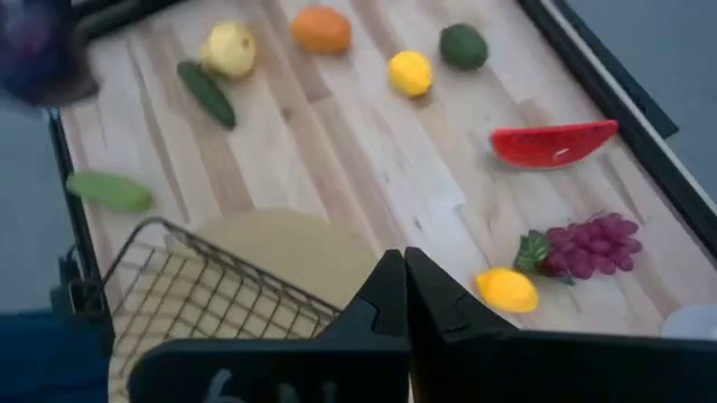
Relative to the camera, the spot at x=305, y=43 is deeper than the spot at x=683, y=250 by 10.2 centimeters.
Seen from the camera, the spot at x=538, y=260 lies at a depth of 41.6 centimeters.
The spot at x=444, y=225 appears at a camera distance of 47.7 centimeters.
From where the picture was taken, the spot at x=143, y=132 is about 55.7 centimeters away.
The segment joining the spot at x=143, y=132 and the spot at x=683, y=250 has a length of 76.5 centimeters.
